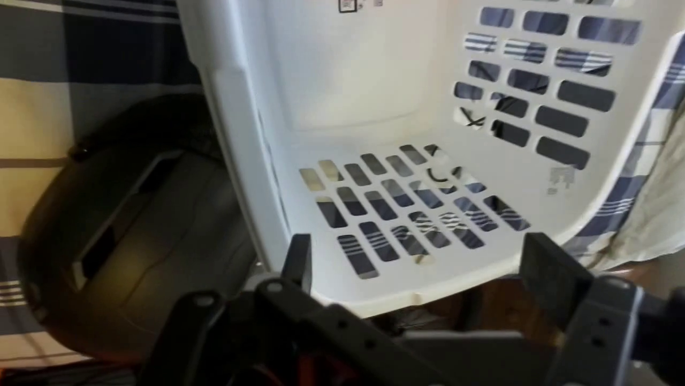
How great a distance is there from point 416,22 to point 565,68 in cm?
19.3

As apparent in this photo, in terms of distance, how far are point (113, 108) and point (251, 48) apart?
0.528ft

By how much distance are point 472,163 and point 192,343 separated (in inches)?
20.27

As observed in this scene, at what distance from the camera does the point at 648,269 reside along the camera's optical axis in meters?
1.378

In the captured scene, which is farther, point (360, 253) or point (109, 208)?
point (360, 253)

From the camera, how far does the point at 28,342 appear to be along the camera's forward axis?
48.6cm

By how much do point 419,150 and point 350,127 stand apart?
11.5 centimetres

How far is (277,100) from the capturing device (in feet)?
1.611

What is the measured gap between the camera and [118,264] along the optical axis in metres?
0.329

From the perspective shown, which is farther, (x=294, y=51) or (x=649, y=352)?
(x=294, y=51)

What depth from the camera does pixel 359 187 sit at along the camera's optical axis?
513mm

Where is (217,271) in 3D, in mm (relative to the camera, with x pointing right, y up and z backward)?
(-120, -71, -369)

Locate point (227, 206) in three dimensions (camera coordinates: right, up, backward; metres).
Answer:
(-0.116, -0.011, -0.387)

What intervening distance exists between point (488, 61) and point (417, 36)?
4.06 inches

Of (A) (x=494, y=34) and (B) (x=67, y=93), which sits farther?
(A) (x=494, y=34)

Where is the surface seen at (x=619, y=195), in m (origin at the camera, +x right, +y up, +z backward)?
(0.687, 0.000, -0.982)

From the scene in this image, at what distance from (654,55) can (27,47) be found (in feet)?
1.956

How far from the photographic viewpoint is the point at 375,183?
1.721ft

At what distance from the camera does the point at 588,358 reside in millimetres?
78

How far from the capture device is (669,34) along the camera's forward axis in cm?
37.8

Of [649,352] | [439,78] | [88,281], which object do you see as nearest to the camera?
[649,352]

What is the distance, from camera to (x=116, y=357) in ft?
1.200

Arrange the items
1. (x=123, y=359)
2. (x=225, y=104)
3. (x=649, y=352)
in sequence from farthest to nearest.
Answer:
1. (x=123, y=359)
2. (x=225, y=104)
3. (x=649, y=352)
